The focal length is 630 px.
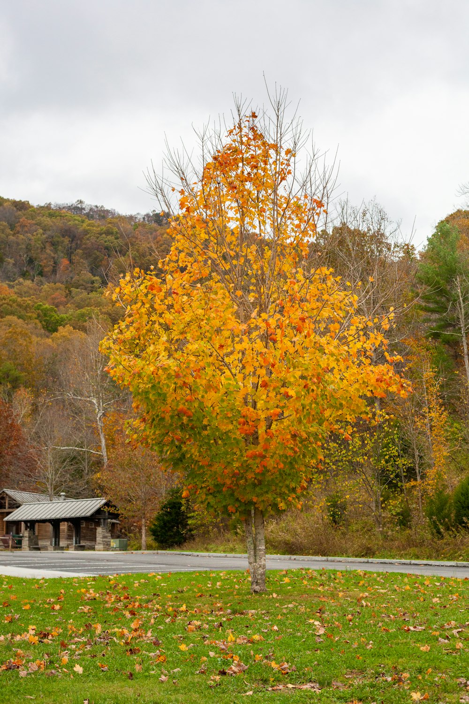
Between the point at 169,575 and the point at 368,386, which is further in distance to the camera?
the point at 169,575

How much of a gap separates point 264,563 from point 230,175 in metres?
6.04

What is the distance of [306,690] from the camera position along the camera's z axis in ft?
16.3

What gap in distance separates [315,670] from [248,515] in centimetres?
443

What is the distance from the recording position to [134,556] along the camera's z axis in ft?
85.9

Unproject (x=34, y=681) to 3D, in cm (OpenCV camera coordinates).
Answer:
(-166, 274, 527)

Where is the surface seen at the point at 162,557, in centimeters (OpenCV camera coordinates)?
(-279, 803, 2473)

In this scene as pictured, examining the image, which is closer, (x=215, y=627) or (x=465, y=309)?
(x=215, y=627)

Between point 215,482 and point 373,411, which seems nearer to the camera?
point 215,482

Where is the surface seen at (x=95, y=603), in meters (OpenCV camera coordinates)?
(-2.08, 3.76, 9.49)

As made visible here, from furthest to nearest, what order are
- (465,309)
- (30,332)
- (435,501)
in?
(30,332)
(465,309)
(435,501)

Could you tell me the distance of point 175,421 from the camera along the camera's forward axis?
8.60 metres

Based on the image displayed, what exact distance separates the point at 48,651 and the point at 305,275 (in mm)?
6048

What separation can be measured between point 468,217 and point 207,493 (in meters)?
41.1

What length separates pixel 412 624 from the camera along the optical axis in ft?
22.7

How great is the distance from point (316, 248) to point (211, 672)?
9.41 m

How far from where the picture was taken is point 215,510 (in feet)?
31.8

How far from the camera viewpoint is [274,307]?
9148 mm

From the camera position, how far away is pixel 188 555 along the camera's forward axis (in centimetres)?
2562

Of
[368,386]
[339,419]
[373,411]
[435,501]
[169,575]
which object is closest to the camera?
[368,386]

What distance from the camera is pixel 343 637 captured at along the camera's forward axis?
21.3ft

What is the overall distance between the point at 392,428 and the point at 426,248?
729 inches

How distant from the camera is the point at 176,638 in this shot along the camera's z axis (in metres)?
6.72
